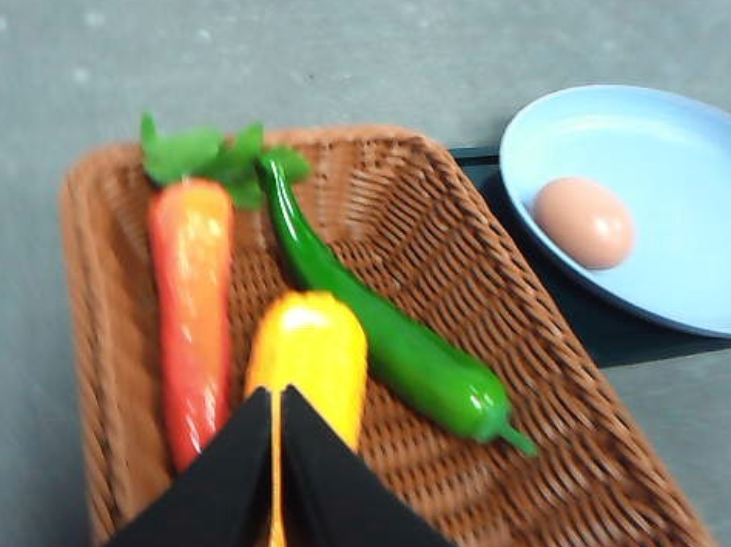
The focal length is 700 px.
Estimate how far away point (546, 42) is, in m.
0.595
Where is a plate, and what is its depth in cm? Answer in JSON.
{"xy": [677, 157], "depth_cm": 48.7}
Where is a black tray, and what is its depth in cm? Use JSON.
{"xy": [616, 336], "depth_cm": 37.7}
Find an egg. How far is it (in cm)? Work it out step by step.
Position in the image: (582, 216)
Endpoints: (546, 185), (627, 255)
Span in pixels = √((627 - 546)² + (255 - 185)²) = 107 px
Real span ≈ 5.9 cm
Depth = focal length × real span / span in pixels = 700 × 5.9 / 107 = 38.6 cm
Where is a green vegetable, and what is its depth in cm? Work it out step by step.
Position in the image: (438, 378)
Endpoints: (268, 202), (494, 436)
Span in pixels = √((494 - 268)² + (436 - 202)²) = 325 px
Real span ≈ 14.8 cm
Depth = focal length × real span / span in pixels = 700 × 14.8 / 325 = 31.9 cm
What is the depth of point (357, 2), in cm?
60.2
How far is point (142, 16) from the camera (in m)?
0.545
